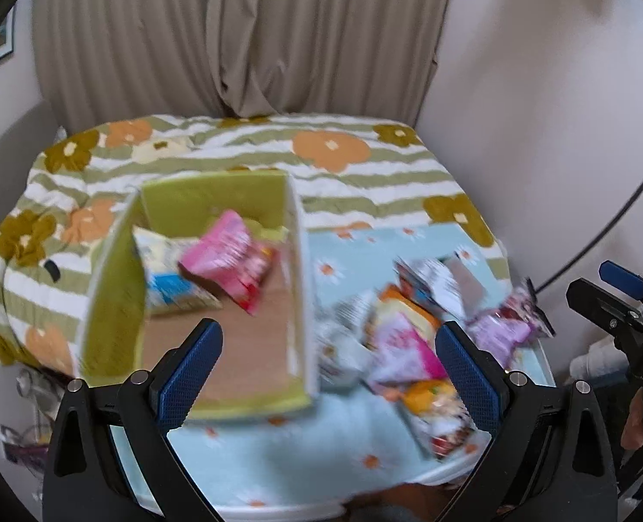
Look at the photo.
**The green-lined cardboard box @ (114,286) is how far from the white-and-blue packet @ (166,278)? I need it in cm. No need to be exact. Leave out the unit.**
8

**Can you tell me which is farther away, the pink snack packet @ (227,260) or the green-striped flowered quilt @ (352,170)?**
green-striped flowered quilt

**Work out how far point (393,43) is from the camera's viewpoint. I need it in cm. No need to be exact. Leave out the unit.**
100

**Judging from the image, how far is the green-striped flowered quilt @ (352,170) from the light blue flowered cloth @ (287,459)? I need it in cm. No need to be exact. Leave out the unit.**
88

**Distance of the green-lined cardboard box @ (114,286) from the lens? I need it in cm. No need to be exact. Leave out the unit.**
26

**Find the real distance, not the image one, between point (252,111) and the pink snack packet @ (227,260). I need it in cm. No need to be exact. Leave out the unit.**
103

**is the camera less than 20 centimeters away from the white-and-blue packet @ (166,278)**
Nope

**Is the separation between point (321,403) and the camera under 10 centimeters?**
Nope

